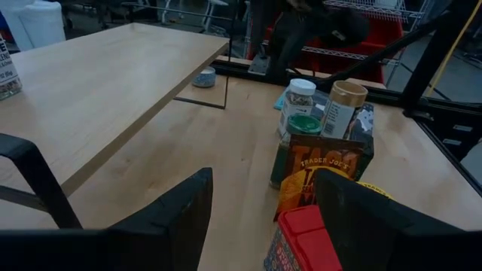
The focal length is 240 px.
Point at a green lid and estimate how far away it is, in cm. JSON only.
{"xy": [303, 124], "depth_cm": 30.2}
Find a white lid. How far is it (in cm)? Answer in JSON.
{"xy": [302, 86], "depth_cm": 40.7}
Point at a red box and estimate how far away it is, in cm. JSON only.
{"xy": [302, 251], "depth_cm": 19.1}
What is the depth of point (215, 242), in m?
0.276
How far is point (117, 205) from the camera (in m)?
0.300
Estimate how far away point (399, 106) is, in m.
0.667
